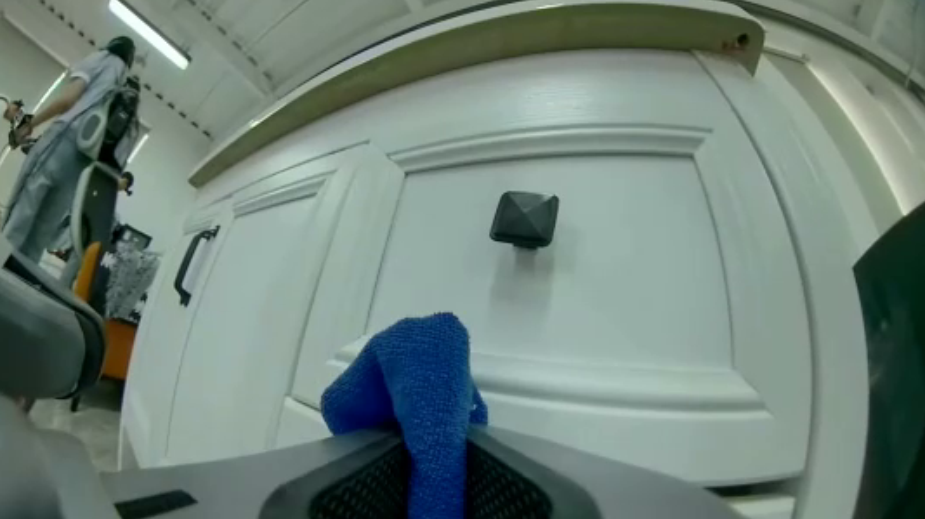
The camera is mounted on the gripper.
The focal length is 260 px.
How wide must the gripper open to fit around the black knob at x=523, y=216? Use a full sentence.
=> From the image, the width of the black knob at x=523, y=216 is estimated at 29 mm.
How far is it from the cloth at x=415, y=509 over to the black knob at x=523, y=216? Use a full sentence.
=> As the crow flies, the cloth at x=415, y=509 to the black knob at x=523, y=216 is 130 mm.
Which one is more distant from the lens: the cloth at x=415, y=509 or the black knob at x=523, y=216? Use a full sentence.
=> Checking the cloth at x=415, y=509 against the black knob at x=523, y=216, the farther from the camera turns out to be the black knob.
